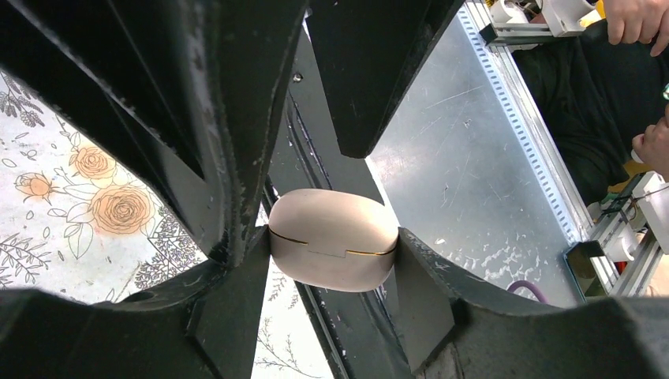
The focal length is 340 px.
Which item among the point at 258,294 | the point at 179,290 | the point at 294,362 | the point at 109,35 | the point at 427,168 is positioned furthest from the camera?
the point at 427,168

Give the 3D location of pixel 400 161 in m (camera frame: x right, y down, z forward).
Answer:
(0.080, -0.039, 0.422)

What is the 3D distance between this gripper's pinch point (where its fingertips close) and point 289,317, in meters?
0.181

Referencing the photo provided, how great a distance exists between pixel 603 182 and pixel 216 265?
880 mm

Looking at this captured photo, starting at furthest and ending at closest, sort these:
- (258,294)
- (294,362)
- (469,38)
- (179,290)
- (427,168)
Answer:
(469,38) > (427,168) > (294,362) > (258,294) > (179,290)

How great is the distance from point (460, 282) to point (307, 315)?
24.7 centimetres

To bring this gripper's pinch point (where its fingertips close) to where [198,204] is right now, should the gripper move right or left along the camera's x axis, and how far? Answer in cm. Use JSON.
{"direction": "left", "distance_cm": 2.9}

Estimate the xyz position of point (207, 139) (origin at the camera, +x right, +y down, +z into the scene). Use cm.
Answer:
(-2.2, -0.9, 5.7)

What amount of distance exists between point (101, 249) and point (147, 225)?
0.034 meters

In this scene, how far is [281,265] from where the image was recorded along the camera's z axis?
0.469 ft

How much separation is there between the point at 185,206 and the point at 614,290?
72.0 cm

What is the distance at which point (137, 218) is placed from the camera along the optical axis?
0.864 ft

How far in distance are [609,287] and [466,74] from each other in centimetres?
43.2

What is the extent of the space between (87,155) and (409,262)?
0.264 meters

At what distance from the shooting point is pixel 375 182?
0.392 m

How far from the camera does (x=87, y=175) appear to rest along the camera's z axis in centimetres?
25.5

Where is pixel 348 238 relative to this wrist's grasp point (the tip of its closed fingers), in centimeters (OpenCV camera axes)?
(0.7, -0.2, -2.3)

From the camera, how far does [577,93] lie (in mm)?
757

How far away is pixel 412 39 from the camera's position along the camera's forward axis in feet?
0.351

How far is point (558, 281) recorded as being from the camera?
52.6 cm

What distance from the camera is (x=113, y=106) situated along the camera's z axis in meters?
0.074

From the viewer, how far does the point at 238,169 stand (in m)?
0.061

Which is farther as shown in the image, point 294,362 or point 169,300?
point 294,362

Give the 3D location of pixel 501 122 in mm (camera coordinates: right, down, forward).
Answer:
(281, -119, 573)

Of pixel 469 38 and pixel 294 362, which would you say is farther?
pixel 469 38

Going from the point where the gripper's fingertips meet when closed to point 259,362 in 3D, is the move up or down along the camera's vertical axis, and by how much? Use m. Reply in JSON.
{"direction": "down", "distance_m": 0.121}

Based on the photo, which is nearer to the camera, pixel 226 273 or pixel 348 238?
pixel 226 273
